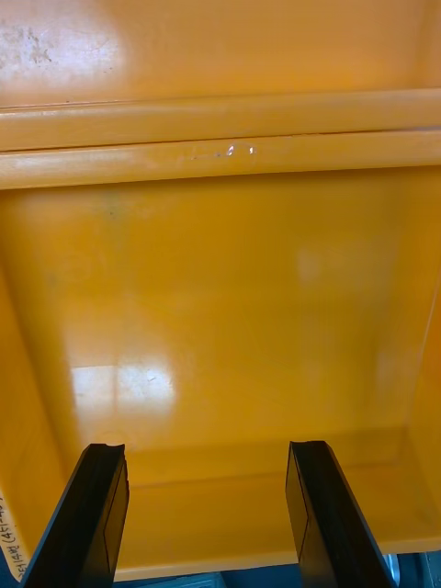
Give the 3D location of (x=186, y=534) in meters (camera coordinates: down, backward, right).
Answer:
(0.198, -0.284, -0.020)

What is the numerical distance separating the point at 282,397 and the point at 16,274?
0.709 feet

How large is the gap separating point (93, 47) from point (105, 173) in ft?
0.28

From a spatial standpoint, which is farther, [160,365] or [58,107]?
[160,365]

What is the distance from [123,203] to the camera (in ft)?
0.73

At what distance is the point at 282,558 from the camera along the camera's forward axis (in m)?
0.27

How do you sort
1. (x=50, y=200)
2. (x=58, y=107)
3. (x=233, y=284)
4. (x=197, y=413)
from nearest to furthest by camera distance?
(x=58, y=107) < (x=50, y=200) < (x=233, y=284) < (x=197, y=413)

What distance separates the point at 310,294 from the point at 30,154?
19.0 cm

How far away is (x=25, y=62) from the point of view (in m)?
0.19

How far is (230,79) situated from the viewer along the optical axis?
0.20 meters

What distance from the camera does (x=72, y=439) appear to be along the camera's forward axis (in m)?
0.29

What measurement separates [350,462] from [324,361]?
117mm

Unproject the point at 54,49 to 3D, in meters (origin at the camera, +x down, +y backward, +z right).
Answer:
(-0.125, -0.189, -0.083)

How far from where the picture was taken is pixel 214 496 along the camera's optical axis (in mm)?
309

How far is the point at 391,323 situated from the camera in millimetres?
268

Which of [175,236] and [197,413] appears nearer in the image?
[175,236]

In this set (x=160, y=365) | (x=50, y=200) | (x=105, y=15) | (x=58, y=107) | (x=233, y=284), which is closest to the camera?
(x=58, y=107)

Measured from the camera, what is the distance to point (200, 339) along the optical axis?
26.3cm

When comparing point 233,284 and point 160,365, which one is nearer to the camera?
point 233,284

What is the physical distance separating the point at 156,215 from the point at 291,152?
0.326 feet

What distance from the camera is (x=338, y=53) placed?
0.20m

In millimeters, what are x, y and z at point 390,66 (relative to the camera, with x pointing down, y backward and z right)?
(-123, -201, 101)

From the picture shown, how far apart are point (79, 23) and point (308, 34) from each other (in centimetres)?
12.1
